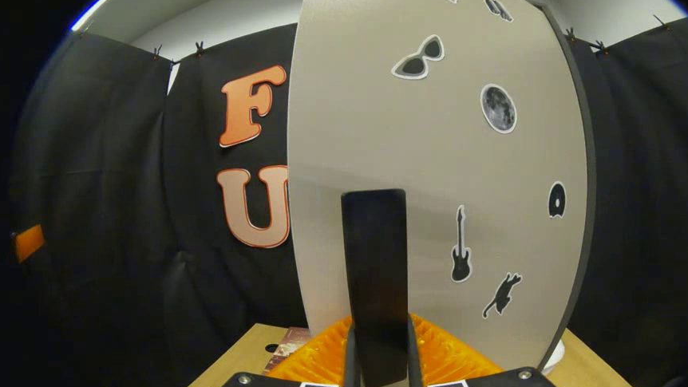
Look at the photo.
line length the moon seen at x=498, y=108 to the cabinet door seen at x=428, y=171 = 8 centimetres.
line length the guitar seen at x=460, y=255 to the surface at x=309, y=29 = 20 centimetres.
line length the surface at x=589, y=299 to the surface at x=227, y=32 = 189 centimetres.
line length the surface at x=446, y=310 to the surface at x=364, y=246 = 10 centimetres.
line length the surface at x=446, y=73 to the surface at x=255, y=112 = 79 centimetres.
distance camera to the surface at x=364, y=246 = 13 centimetres.
